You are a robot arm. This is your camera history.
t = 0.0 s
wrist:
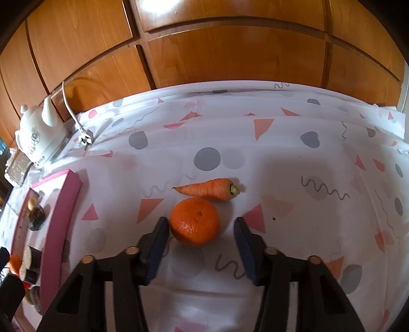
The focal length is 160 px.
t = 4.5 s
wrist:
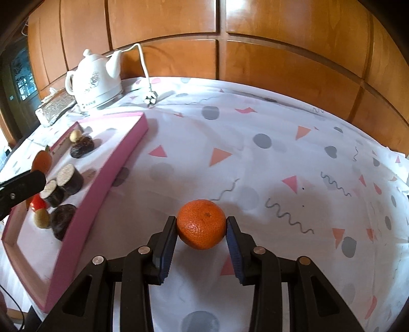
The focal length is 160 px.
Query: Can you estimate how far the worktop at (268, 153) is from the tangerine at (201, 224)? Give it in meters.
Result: 0.162
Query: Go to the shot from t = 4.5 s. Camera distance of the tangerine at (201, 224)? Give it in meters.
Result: 0.103
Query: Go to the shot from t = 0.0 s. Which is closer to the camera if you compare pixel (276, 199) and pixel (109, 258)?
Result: pixel (109, 258)
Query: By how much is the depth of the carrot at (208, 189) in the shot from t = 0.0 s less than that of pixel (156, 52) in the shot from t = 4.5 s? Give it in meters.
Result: 0.192
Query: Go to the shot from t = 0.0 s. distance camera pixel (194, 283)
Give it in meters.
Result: 0.104
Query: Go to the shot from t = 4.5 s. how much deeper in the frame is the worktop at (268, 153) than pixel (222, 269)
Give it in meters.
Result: 0.095
